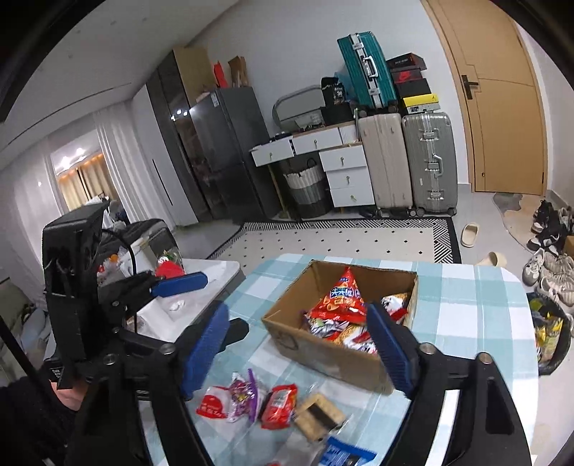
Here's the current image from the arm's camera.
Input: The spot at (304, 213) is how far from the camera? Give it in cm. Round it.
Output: It's 214cm away.
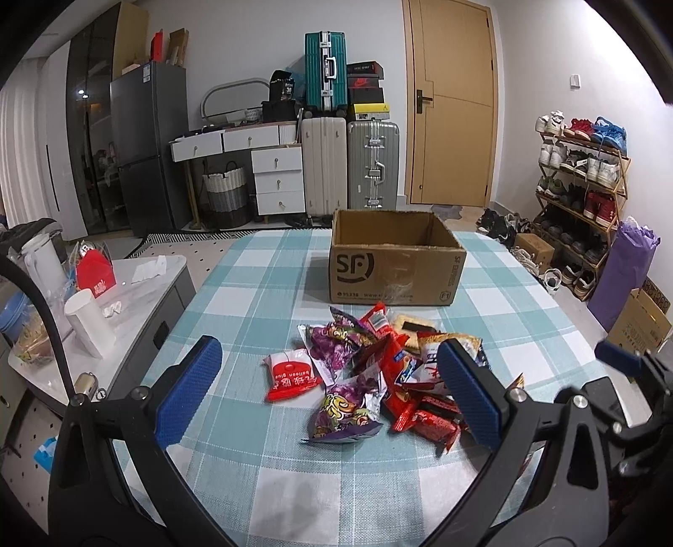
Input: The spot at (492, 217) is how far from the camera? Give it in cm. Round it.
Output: It's 210cm away.
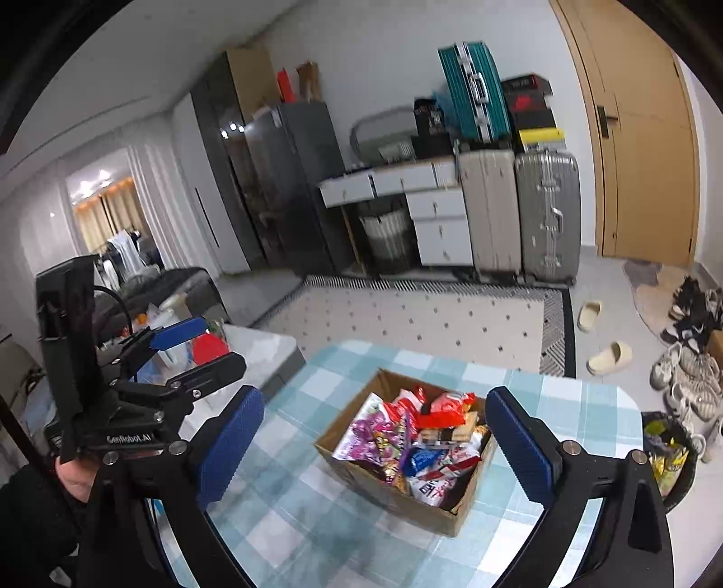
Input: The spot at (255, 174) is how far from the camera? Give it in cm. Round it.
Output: It's 224cm away.
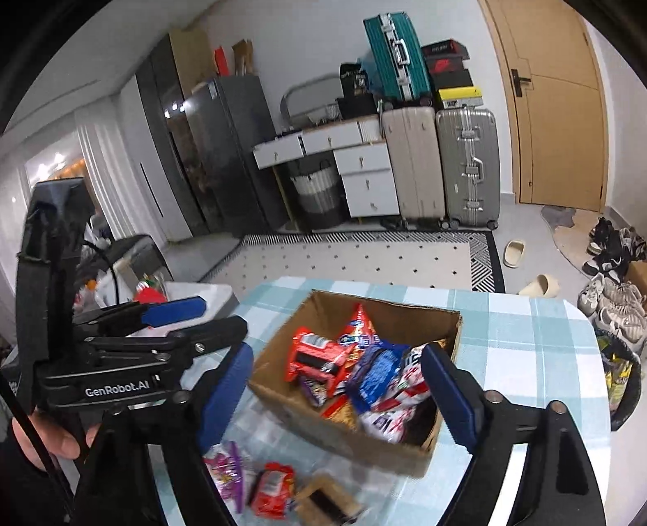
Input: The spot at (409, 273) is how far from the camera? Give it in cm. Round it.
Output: It's 130cm away.
